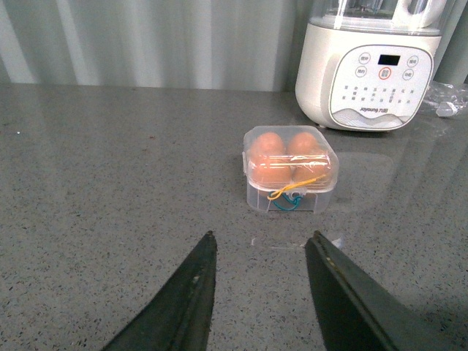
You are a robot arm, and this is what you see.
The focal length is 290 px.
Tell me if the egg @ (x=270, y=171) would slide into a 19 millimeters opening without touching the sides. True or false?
False.
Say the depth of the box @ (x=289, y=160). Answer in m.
The depth is 0.301 meters.
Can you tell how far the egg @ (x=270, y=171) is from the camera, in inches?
11.9 inches, roughly.
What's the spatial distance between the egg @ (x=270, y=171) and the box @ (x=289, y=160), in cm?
Close to 2.2 centimeters.
